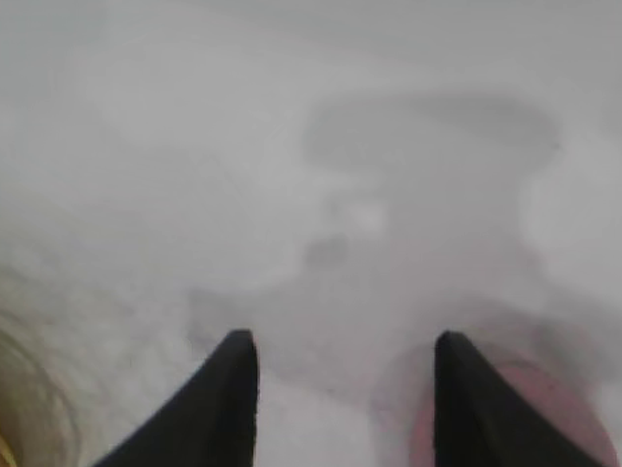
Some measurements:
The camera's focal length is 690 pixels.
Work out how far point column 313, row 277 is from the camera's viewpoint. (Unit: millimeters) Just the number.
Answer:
261
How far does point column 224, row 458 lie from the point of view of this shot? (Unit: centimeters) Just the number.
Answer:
9.6
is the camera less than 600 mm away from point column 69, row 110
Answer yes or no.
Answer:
Yes
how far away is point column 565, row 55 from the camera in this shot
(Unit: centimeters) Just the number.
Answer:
24.2
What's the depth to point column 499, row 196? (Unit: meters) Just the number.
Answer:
0.248
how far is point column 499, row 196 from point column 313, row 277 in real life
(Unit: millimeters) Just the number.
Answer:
75
